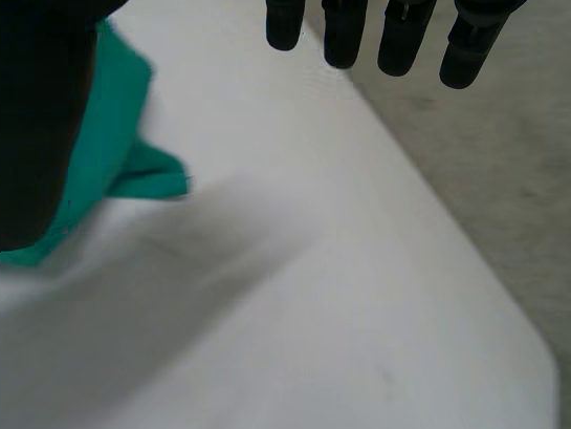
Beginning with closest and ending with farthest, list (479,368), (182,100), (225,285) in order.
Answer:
(225,285) < (182,100) < (479,368)

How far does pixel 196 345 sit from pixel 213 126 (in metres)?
0.205

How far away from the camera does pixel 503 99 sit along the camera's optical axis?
1.939 feet

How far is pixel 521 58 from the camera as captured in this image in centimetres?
56.6

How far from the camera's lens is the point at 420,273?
0.499 meters

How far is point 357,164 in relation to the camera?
0.542 metres

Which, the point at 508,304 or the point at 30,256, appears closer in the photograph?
the point at 30,256

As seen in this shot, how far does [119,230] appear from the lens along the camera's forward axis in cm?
26.1

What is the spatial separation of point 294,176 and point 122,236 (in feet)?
0.681

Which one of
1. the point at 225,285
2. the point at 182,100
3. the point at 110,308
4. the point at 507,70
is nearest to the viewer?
the point at 110,308

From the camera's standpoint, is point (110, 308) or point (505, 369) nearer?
point (110, 308)

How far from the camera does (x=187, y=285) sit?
0.895ft

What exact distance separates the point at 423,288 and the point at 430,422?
0.512ft

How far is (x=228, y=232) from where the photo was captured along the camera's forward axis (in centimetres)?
32.2

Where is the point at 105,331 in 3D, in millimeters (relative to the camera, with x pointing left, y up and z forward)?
(100, -65, 223)

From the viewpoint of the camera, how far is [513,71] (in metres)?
0.575

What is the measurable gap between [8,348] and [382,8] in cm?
65.1

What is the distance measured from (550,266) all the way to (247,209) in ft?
1.671

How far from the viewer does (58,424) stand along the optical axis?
0.616ft

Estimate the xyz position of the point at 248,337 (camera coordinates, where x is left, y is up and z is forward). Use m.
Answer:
(0.025, -0.085, 0.284)

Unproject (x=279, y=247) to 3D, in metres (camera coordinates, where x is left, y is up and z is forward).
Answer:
(0.006, -0.028, 0.352)

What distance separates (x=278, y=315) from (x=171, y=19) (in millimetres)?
331
